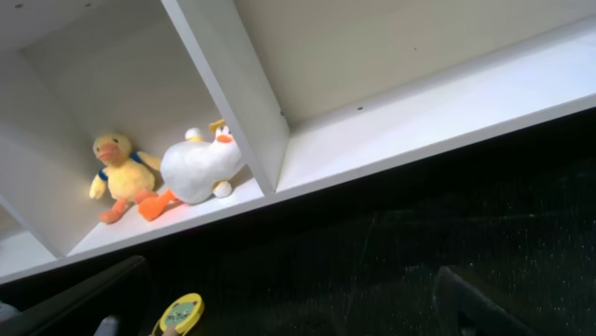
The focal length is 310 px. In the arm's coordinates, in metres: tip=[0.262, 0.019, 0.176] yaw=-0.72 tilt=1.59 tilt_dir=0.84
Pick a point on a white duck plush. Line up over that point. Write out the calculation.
White duck plush: pixel (198, 168)
Spot straight below the gripper: below the image
Gap right in the image ≈ -0.142 m
Gap up in the image ≈ 0.238 m
Image right, in the arm's axes = (cos(yaw), sin(yaw)) = (cos(-0.72), sin(-0.72)) = (0.752, -0.659)
Image up, in the arm's axes = (-sin(yaw), cos(yaw)) = (0.659, 0.752)
Move = gap right × image right + gap up × image up = -0.142 × (0.752, -0.659) + 0.238 × (0.659, 0.752) = (0.050, 0.273) m
New position = tip + move = (0.262, 0.019) + (0.050, 0.273) = (0.312, 0.292) m
Length of the move = √(0.050² + 0.273²) = 0.278 m
Lined up before the move (within 0.02 m)? 0.278 ≥ 0.02, so no
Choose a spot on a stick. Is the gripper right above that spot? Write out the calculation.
Stick: pixel (179, 314)
Spot straight below the gripper: below the image
Gap right in the image ≈ -0.213 m
Gap up in the image ≈ 0.151 m
Image right, in the arm's axes = (cos(yaw), sin(yaw)) = (cos(-0.72), sin(-0.72)) = (0.752, -0.659)
Image up, in the arm's axes = (-sin(yaw), cos(yaw)) = (0.659, 0.752)
Move = gap right × image right + gap up × image up = -0.213 × (0.752, -0.659) + 0.151 × (0.659, 0.752) = (-0.061, 0.254) m
New position = tip + move = (0.262, 0.019) + (-0.061, 0.254) = (0.201, 0.273) m
Length of the move = √((-0.061)² + 0.254²) = 0.261 m
Lined up (within 0.02 m)? 0.261 ≥ 0.02, so no
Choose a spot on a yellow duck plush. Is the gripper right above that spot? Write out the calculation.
Yellow duck plush: pixel (115, 175)
Spot straight below the gripper: below the image
Gap right in the image ≈ -0.312 m
Gap up in the image ≈ 0.322 m
Image right, in the arm's axes = (cos(yaw), sin(yaw)) = (cos(-0.72), sin(-0.72)) = (0.752, -0.659)
Image up, in the arm's axes = (-sin(yaw), cos(yaw)) = (0.659, 0.752)
Move = gap right × image right + gap up × image up = -0.312 × (0.752, -0.659) + 0.322 × (0.659, 0.752) = (-0.022, 0.448) m
New position = tip + move = (0.262, 0.019) + (-0.022, 0.448) = (0.240, 0.467) m
Length of the move = √((-0.022)² + 0.448²) = 0.449 m
Lined up (within 0.02 m)? 0.449 ≥ 0.02, so no
